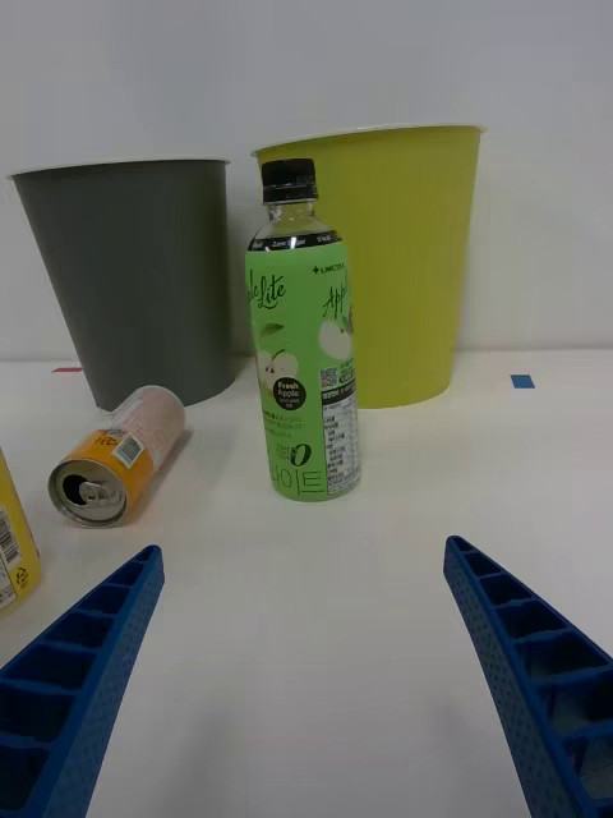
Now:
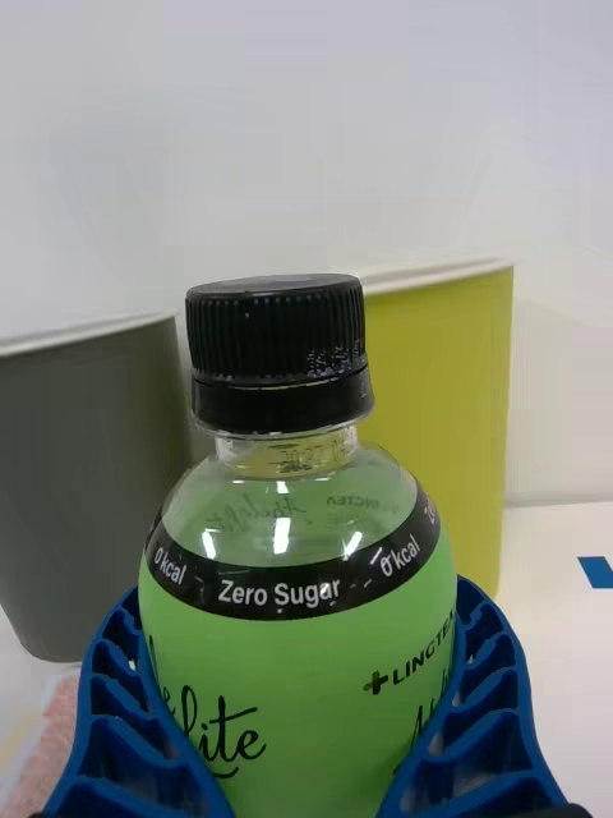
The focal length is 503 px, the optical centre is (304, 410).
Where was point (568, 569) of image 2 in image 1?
[502, 380]
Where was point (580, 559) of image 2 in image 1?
[511, 375]
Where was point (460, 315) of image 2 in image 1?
[433, 155]
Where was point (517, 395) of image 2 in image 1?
[485, 258]
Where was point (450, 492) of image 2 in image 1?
[416, 292]
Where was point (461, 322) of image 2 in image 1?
[434, 161]
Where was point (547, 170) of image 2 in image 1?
[527, 68]
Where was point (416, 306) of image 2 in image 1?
[403, 143]
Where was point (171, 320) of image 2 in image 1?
[224, 162]
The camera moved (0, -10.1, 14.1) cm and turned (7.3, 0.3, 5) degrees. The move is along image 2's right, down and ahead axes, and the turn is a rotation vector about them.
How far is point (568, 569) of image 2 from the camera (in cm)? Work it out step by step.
Same point in image 1: (502, 380)
Lens distortion: small
With the camera's turn undone = (502, 380) rotated by (-7.3, -0.3, -5) degrees = (498, 427)
Disparity in y = 427 - 569 = -142 px
Pixels from centre = 427 - 410 = 17 px
Depth = (focal length * move down - pixels from centre * move ahead) / disparity = (503 * (-10.1) - 17 * 14.1) / (-142) = (-5080.3 - 239.7) / (-142) = -5320 / (-142) = 37.5 cm
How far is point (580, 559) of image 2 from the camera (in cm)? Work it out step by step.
Same point in image 1: (511, 375)
Lens distortion: small
With the camera's turn undone = (511, 375) rotated by (-7.3, -0.3, -5) degrees = (506, 421)
Disparity in y = 421 - 559 = -138 px
Pixels from centre = 421 - 410 = 11 px
Depth = (focal length * move down - pixels from centre * move ahead) / disparity = (503 * (-10.1) - 11 * 14.1) / (-138) = (-5080.3 - 155.1) / (-138) = -5235.4 / (-138) = 37.9 cm
